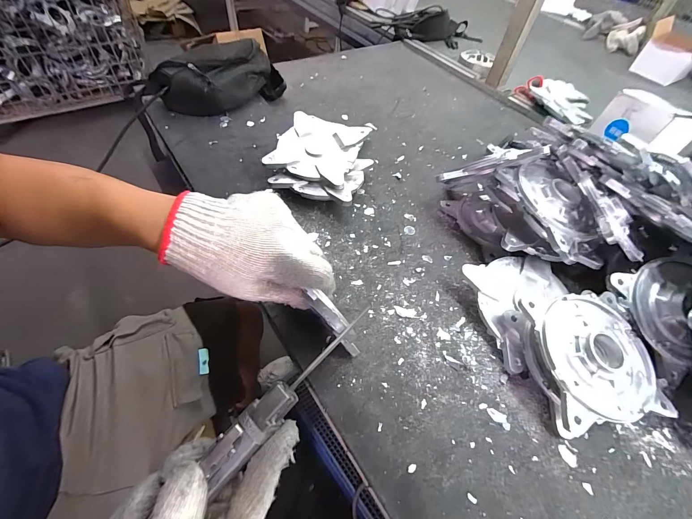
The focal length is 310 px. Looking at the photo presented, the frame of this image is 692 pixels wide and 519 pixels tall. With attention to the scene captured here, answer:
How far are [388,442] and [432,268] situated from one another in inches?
9.53

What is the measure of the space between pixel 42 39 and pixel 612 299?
2.190 meters

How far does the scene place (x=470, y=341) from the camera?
15.83 inches

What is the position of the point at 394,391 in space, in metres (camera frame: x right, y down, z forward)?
(0.055, 0.152, 0.358)

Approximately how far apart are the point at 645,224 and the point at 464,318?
0.390m

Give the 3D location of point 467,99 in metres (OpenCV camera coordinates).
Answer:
(0.308, -0.406, 0.786)

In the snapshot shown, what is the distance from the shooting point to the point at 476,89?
806 mm

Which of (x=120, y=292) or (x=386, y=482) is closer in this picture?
(x=386, y=482)

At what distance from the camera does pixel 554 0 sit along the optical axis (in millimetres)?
1207

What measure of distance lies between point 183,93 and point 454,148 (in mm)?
557

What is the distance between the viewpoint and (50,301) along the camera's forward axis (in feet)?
3.671

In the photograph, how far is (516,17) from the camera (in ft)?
2.224

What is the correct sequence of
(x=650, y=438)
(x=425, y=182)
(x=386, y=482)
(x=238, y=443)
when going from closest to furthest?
(x=238, y=443) → (x=386, y=482) → (x=650, y=438) → (x=425, y=182)

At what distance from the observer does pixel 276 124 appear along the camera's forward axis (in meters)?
0.652

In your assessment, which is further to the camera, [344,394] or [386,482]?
[344,394]

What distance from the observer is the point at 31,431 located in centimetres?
31.8

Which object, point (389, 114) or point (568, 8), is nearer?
point (389, 114)

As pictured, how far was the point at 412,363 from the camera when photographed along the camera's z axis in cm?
37.9

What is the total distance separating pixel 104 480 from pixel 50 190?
12.70 inches

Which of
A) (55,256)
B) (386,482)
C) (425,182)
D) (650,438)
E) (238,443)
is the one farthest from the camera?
(55,256)

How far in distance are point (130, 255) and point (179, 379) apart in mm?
1010

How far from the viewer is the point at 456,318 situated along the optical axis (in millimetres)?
422

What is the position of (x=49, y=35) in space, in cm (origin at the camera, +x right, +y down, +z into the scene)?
(-131.2, -99.3, 137.7)
